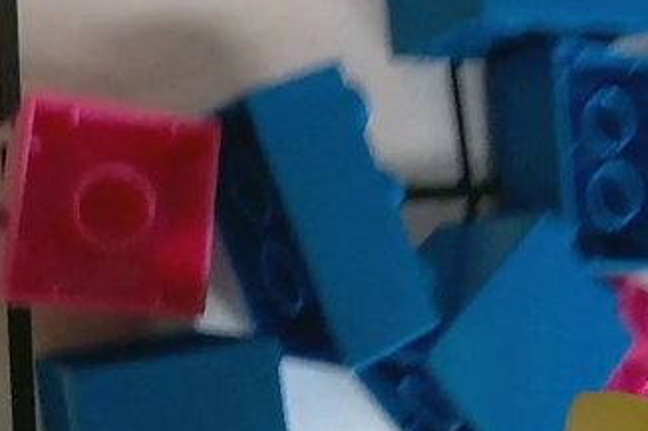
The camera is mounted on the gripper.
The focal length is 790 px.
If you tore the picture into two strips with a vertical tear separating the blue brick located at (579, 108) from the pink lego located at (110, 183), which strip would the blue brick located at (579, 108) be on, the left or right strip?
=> right
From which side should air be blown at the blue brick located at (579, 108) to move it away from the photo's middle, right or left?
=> left
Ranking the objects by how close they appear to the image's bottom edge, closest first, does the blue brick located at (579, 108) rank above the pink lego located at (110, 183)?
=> no
